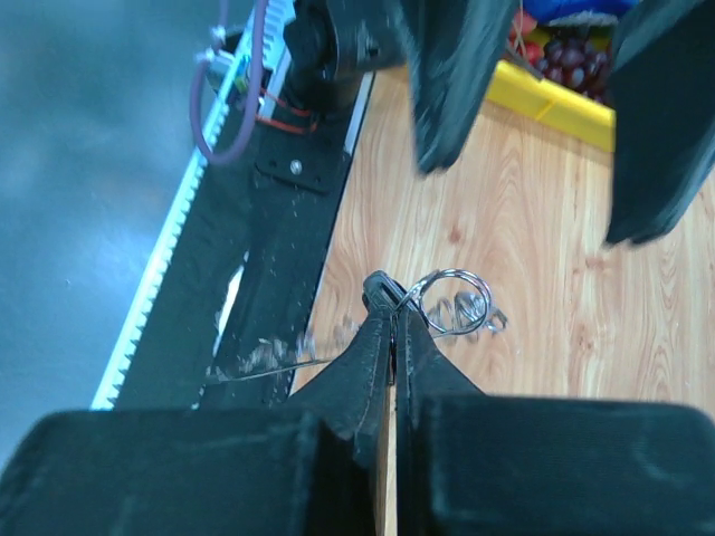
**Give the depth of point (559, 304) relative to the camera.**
47.3 cm

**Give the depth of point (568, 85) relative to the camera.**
49.4 cm

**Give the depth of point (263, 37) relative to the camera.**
44.1 cm

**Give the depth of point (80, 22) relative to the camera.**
42.3 cm

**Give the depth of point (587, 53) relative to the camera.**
51.1 cm

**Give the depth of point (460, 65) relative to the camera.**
8.6 cm

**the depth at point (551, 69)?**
48.9 cm

